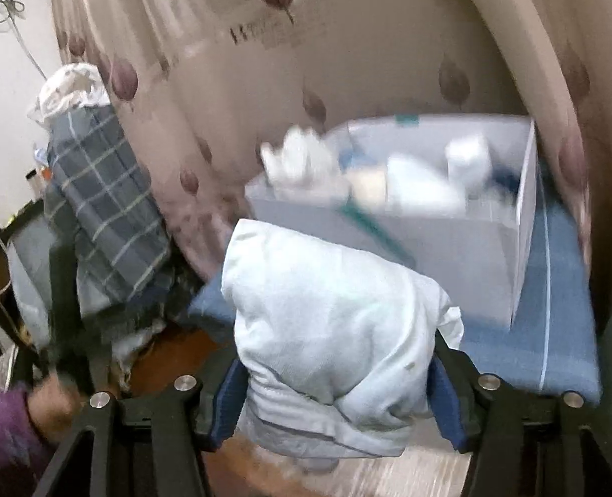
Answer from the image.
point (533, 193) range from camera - 0.258 meters
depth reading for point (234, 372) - 0.087 meters
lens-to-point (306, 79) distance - 0.545 meters
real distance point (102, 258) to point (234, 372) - 1.116 meters
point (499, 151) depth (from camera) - 0.320 meters
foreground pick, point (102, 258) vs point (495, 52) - point (495, 52)
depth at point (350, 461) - 0.360 meters
